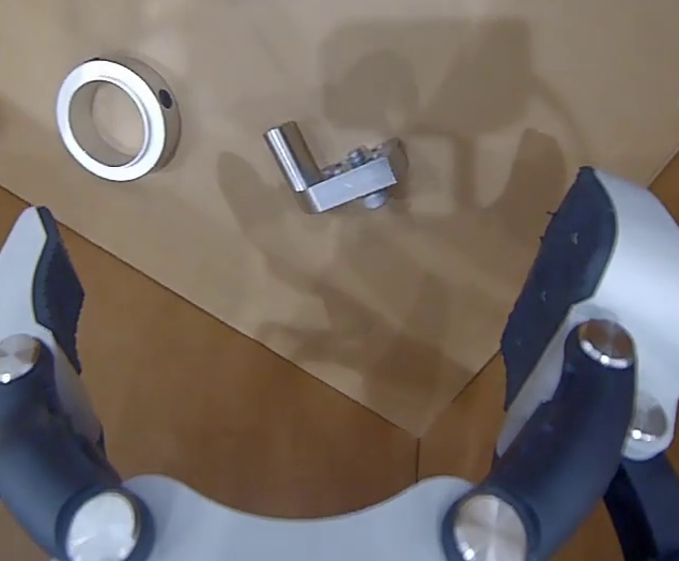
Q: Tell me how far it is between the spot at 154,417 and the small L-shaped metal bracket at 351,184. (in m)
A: 0.112 metres.
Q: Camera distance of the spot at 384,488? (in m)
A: 0.225 metres.
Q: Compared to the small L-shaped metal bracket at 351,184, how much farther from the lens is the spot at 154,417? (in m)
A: 0.026 metres.
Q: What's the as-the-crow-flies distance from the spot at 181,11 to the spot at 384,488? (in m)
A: 0.205 metres.
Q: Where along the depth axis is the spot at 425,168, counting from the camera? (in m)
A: 0.185 metres.
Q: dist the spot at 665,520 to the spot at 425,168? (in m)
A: 0.130 metres.
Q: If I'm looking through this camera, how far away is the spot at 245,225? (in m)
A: 0.213 metres.
